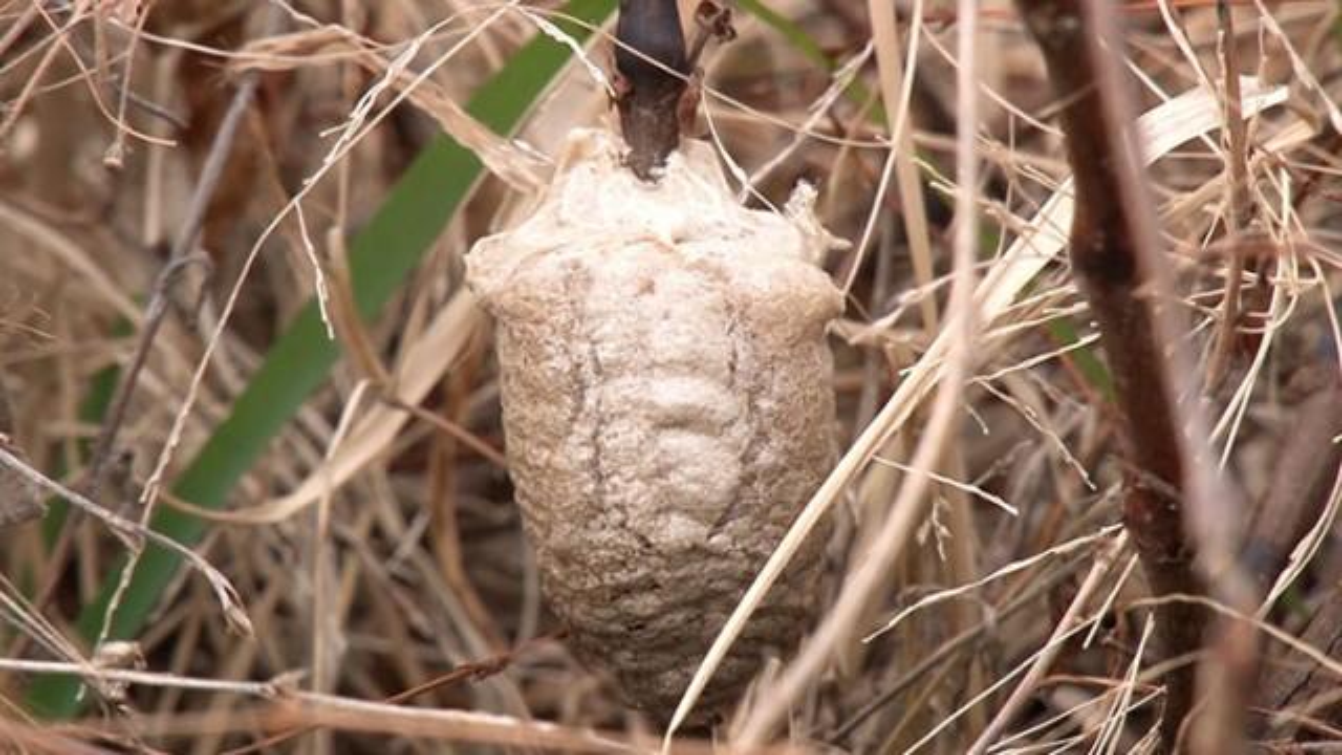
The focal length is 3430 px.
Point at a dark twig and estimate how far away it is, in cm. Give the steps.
Pixel: (172, 269)
Edges: (89, 491), (252, 72)
Span in pixels = √((252 − 89)² + (491 − 72)²) = 450 px
Physical span ≈ 3.2 cm
Depth = focal length × physical span ÷ span in pixels = 3430 × 3.2 ÷ 450 = 24.4 cm
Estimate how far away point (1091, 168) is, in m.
0.168
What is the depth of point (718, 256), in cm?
19.6
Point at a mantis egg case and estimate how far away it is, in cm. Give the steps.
Pixel: (661, 410)
Edges: (611, 137), (703, 707)
Span in pixels = √((703 − 611)² + (707 − 137)²) = 577 px
Physical span ≈ 3.3 cm
Depth = focal length × physical span ÷ span in pixels = 3430 × 3.3 ÷ 577 = 19.6 cm
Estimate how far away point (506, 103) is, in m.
0.232
